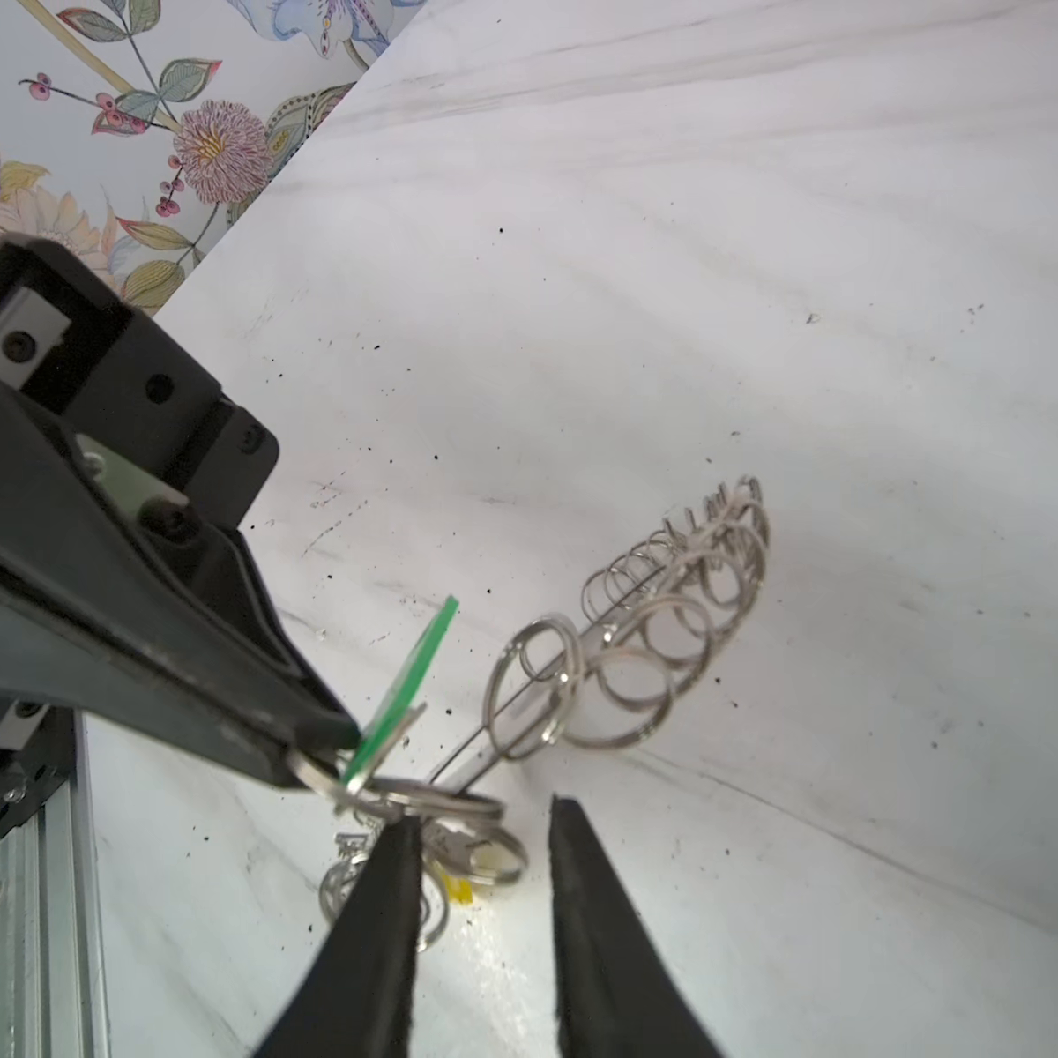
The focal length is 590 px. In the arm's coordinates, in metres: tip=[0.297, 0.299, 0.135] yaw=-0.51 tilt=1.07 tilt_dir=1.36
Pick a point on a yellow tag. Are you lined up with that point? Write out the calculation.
Yellow tag: at (460, 891)
Spot straight below the gripper: (659, 849)
Error right in the image ≈ -0.074 m
Error up in the image ≈ -0.011 m
Image right, in the arm's axes = (cos(yaw), sin(yaw)) = (cos(-0.51), sin(-0.51)) = (0.873, -0.488)
Image up, in the arm's axes = (-sin(yaw), cos(yaw)) = (0.488, 0.873)
Move = error right × image right + error up × image up = -0.074 × (0.873, -0.488) + (-0.011) × (0.488, 0.873) = (-0.070, 0.027) m
New position = tip + move = (0.297, 0.299) + (-0.070, 0.027) = (0.227, 0.326) m
Distance to move = √((-0.070)² + 0.027²) = 0.075 m
Lined up (within 0.02 m)? 0.075 ≥ 0.02, so no
